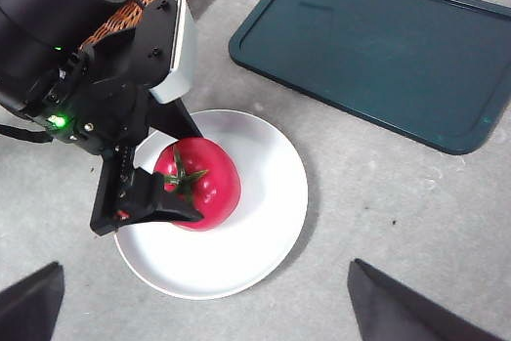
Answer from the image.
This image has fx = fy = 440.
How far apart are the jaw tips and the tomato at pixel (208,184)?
0.240 m
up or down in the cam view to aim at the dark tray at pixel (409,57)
up
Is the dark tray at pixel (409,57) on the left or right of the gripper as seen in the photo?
right
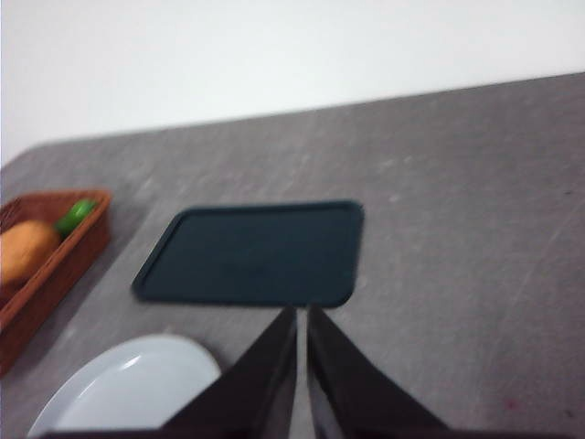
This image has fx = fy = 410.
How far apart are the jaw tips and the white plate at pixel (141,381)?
0.337 m
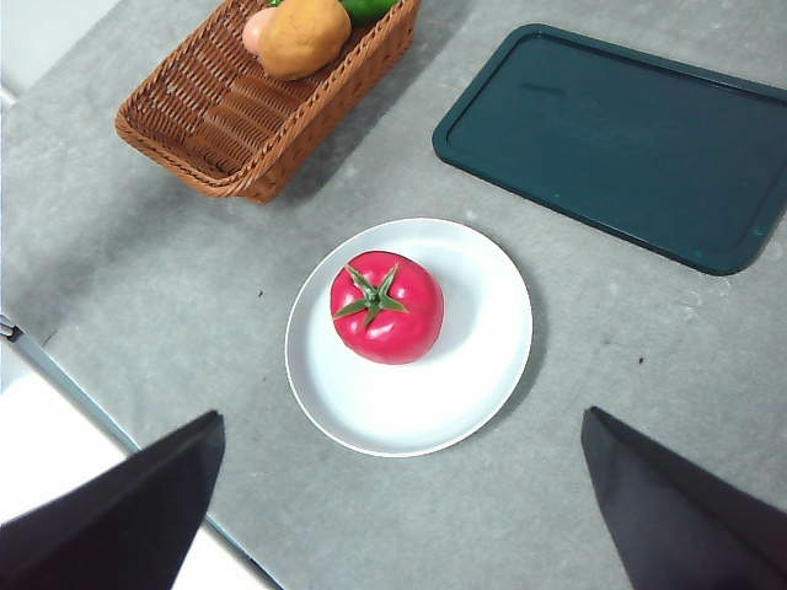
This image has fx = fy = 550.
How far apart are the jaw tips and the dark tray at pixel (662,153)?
0.386 m
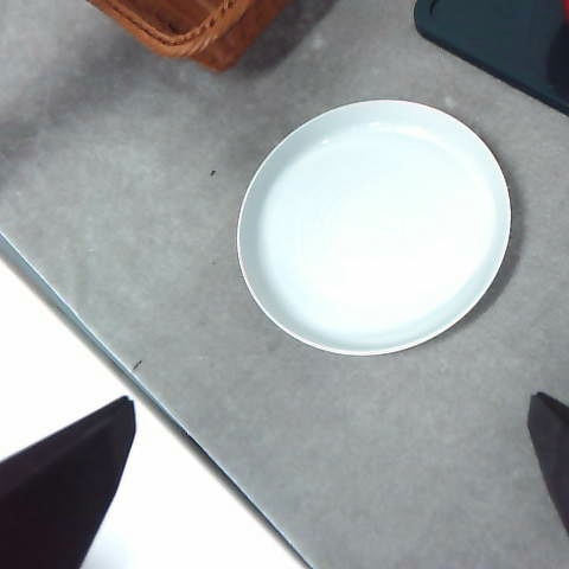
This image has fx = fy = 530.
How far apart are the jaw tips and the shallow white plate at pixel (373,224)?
0.262 m
